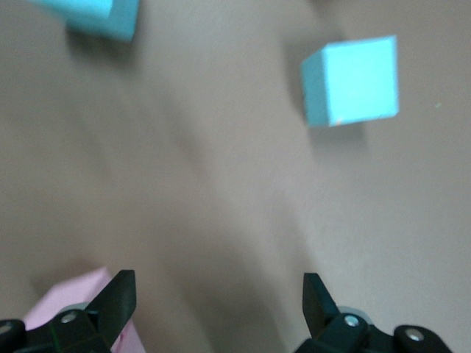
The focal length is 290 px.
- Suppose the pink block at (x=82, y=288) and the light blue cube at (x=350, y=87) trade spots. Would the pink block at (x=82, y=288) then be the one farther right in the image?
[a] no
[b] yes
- [b]
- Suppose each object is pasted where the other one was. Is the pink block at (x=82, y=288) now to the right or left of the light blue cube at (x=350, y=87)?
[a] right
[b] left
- [a]
